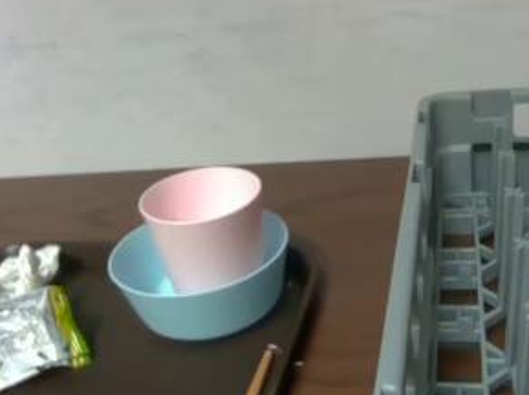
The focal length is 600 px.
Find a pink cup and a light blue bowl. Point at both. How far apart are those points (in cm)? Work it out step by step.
Pink cup: at (209, 222), depth ≈ 33.9 cm
Light blue bowl: at (200, 315), depth ≈ 36.0 cm
Gap across the image ≈ 5.7 cm
Depth gap = 36.0 - 33.9 = 2.1 cm
Straight-line distance = √(gap across the image² + depth gap²) = √(5.7² + 2.1²) = 6.1 cm
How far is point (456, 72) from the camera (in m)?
0.565
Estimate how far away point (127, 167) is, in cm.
65.2
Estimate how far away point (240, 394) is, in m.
0.335
